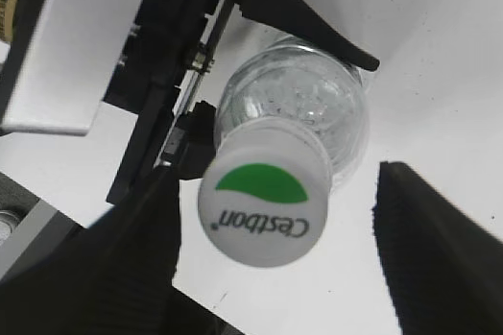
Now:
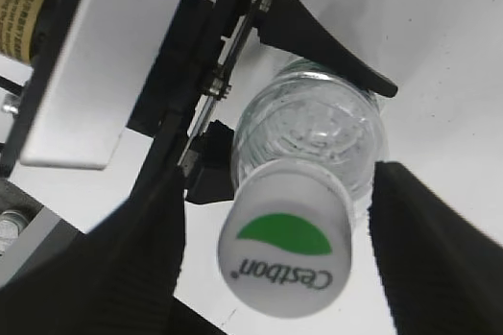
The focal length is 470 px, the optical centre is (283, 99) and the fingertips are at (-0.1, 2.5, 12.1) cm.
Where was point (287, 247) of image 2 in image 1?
[265, 197]
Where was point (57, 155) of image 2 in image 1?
[39, 120]
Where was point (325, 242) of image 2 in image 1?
[302, 190]
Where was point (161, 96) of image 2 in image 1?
[144, 69]
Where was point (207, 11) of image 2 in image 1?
out of view
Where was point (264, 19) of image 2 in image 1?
out of view
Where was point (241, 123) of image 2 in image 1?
[224, 94]
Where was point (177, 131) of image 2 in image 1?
[161, 105]
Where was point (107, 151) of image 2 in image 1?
[89, 116]
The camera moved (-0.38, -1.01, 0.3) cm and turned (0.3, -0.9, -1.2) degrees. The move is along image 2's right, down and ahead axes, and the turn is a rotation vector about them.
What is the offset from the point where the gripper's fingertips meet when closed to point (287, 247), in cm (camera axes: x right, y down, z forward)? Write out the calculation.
Match in image 1: (265, 197)
Lens distortion: small
With the camera's turn undone = (265, 197) rotated by (-0.3, 0.9, 1.2) degrees = (270, 199)
Disparity in y = 199 - 247 = -48 px
Pixels from centre = 199 - 99 = 100 px
Depth = (focal length * move down - pixels from centre * move ahead) / disparity = (470 * (-1.01) - 100 * 0.3) / (-48) = (-474.7 - 30) / (-48) = -504.7 / (-48) = 10.5 cm
Right of the camera = (x - centre x) * depth / focal length = (287 - 283) * 10.5 / 470 = 0.1 cm
Down from the camera = (y - centre y) * depth / focal length = (247 - 99) * 10.5 / 470 = 3.3 cm
From the fingertips = (right, down, depth) - fingertips = (0.1, 3.3, 10.5) - (-0.1, 2.5, 12.1) = (0.2, 0.8, -1.6) cm
Is that point where the fingertips would close? yes
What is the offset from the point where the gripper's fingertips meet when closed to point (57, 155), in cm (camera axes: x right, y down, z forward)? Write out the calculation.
Match in image 1: (39, 120)
Lens distortion: small
With the camera's turn undone = (39, 120) rotated by (-0.3, 0.9, 1.2) degrees = (48, 117)
Disparity in y = 117 - 155 = -38 px
Pixels from centre = 117 - 99 = 18 px
Depth = (focal length * move down - pixels from centre * move ahead) / disparity = (470 * (-1.01) - 18 * 0.3) / (-38) = (-474.7 - 5.4) / (-38) = -480.1 / (-38) = 12.6 cm
Right of the camera = (x - centre x) * depth / focal length = (57 - 283) * 12.6 / 470 = -6.1 cm
Down from the camera = (y - centre y) * depth / focal length = (155 - 99) * 12.6 / 470 = 1.5 cm
From the fingertips = (right, down, depth) - fingertips = (-6.1, 1.5, 12.6) - (-0.1, 2.5, 12.1) = (-6.0, -1.0, 0.5) cm
Is that point where the fingertips would close? no
